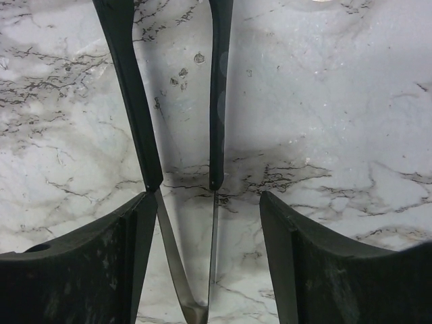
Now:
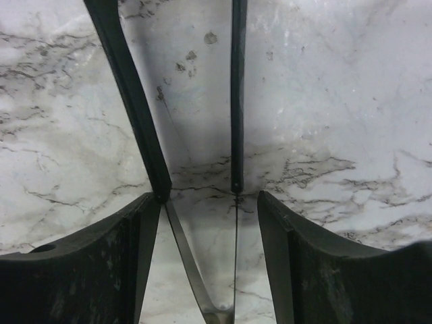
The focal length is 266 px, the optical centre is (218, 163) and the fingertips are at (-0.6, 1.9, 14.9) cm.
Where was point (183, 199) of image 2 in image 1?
[175, 196]
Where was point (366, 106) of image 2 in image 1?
[339, 119]
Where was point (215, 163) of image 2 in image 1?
[203, 165]
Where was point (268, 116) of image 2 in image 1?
[249, 125]
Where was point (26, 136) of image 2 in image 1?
[50, 135]
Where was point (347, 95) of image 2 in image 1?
[320, 108]
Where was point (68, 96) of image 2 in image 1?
[84, 103]
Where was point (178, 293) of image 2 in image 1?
[169, 285]
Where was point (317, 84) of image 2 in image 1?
[292, 98]
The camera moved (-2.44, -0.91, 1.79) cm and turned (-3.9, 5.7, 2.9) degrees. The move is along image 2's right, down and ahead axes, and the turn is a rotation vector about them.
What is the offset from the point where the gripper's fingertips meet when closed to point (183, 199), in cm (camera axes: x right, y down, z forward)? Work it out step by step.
In image 1: (175, 196)
Lens distortion: small
Corrected for the turn = (175, 196) rotated by (3.9, -5.7, -2.9) degrees = (149, 181)
Parallax in x = 149 - 183 = -34 px
Pixels from centre = 149 - 218 = -69 px
Depth = (focal length * move right - pixels from centre * move ahead) / parallax = (266 * (-2.44) - (-69) * 1.79) / (-34) = (-649.04 - (-123.51)) / (-34) = -525.53 / (-34) = 15.5 cm
Right of the camera = (x - centre x) * depth / focal length = (183 - 218) * 15.5 / 266 = -2.0 cm
Down from the camera = (y - centre y) * depth / focal length = (199 - 163) * 15.5 / 266 = 2.1 cm
From the fingertips = (right, down, depth) - fingertips = (-2.0, 2.1, 15.5) - (-0.6, 1.9, 14.9) = (-1.4, 0.2, 0.6) cm
Would the fingertips close on that exact spot? yes
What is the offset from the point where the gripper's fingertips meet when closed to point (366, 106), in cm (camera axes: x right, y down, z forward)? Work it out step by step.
In image 1: (339, 119)
Lens distortion: small
Corrected for the turn = (339, 119) rotated by (3.9, -5.7, -2.9) degrees = (307, 97)
Parallax in x = 307 - 366 = -59 px
Pixels from centre = 307 - 218 = 89 px
Depth = (focal length * move right - pixels from centre * move ahead) / parallax = (266 * (-2.44) - 89 * 1.79) / (-59) = (-649.04 - 159.31) / (-59) = -808.35 / (-59) = 13.7 cm
Right of the camera ≈ 7.8 cm
Down from the camera ≈ -3.0 cm
From the fingertips = (right, down, depth) - fingertips = (7.8, -3.0, 13.7) - (-0.6, 1.9, 14.9) = (8.4, -4.9, -1.2) cm
Would the fingertips close on that exact spot? no
